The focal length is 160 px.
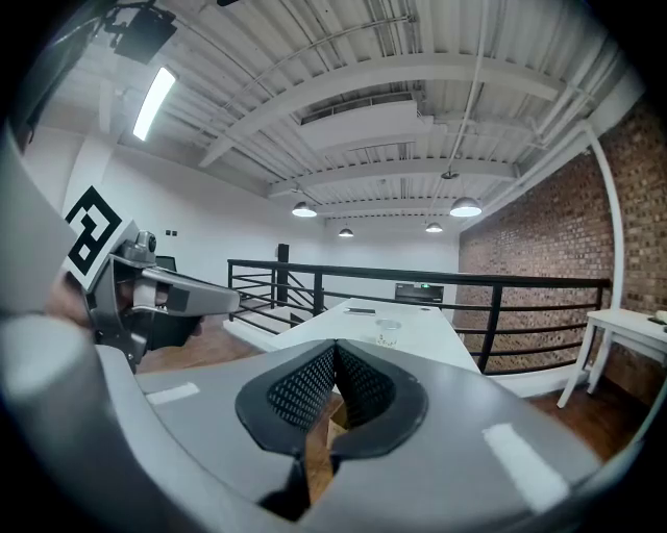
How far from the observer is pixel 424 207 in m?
4.043

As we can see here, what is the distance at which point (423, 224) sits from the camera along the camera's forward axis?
5.417m

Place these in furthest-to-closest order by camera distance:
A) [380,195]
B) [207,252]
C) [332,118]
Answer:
[380,195] → [207,252] → [332,118]

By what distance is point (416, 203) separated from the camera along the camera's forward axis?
4.135 metres

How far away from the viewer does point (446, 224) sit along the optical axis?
5.062 metres

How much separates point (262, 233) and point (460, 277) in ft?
14.069

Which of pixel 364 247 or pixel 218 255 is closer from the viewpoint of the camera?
pixel 218 255

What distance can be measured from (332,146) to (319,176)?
1.305 m

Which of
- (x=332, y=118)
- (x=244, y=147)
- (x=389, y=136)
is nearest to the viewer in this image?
(x=332, y=118)

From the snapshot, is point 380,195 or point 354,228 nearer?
point 380,195

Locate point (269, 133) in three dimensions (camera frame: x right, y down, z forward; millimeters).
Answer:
(-1085, -2137, 2046)

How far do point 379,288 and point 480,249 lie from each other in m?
3.592

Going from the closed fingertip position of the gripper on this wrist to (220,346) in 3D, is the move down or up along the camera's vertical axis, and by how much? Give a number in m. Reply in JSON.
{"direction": "down", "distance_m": 0.921}

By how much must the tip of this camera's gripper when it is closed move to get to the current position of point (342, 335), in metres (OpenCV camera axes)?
(0.031, 0.199, 0.410)

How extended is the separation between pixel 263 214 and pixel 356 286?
414.6 centimetres

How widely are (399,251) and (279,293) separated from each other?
4.699 metres

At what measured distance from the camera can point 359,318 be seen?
2.293 ft

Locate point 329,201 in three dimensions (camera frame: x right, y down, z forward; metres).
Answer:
(-0.184, -2.092, 5.101)

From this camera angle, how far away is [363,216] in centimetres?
631.3

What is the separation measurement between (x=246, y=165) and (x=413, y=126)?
130.17 inches

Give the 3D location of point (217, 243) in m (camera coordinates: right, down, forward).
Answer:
(-2.548, -0.437, 2.924)

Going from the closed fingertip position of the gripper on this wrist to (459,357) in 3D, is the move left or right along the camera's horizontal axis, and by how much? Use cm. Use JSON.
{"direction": "right", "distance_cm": 36.2}

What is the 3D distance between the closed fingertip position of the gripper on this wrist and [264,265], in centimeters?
173.8

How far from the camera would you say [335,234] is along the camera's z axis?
22.737 ft

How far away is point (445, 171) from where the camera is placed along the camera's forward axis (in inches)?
85.85

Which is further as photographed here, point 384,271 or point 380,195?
point 380,195

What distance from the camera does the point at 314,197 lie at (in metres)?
4.807
